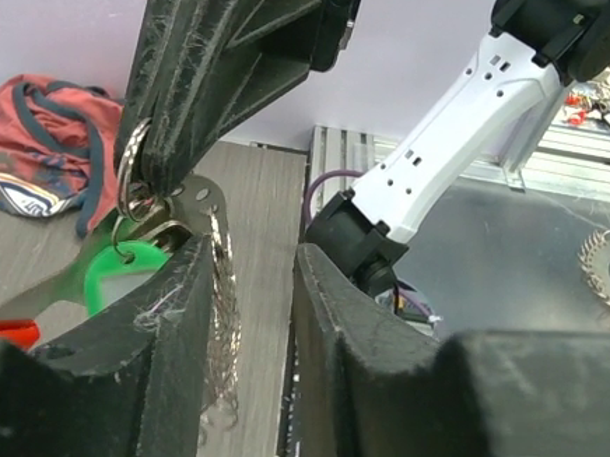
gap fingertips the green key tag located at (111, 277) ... 38 mm
